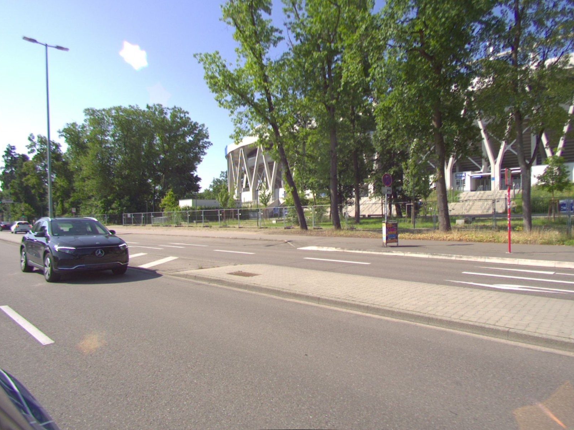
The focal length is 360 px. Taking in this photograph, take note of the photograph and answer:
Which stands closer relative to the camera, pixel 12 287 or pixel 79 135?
pixel 12 287

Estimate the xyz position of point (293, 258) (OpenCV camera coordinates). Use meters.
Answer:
(0.27, 1.67, 14.00)

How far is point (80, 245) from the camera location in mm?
10105

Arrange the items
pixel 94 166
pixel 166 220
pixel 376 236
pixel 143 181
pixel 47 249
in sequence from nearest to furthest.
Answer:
pixel 47 249, pixel 376 236, pixel 166 220, pixel 94 166, pixel 143 181

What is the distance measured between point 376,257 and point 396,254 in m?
0.92

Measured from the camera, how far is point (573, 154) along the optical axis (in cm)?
6506

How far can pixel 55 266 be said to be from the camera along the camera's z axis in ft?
32.3

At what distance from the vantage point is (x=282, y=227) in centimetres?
3757

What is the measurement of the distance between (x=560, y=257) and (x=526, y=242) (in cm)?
473

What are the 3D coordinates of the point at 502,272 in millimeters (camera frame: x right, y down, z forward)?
(5966, 1547, 9692)

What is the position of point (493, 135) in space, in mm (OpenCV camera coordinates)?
(11399, -4244, 19286)

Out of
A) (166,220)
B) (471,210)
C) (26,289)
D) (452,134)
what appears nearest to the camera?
(26,289)

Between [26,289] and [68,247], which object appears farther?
[68,247]

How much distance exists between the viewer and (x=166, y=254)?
1706 cm

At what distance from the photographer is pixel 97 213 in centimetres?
6784

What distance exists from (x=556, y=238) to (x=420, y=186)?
50.5 ft

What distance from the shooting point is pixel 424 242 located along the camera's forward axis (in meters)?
17.9

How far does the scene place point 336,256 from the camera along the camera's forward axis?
14.9 m

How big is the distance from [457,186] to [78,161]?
249 ft

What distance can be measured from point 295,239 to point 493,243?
1149cm

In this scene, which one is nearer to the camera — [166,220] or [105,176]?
[166,220]

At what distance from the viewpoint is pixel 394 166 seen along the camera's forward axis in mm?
40104

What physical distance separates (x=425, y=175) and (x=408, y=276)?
27966 mm
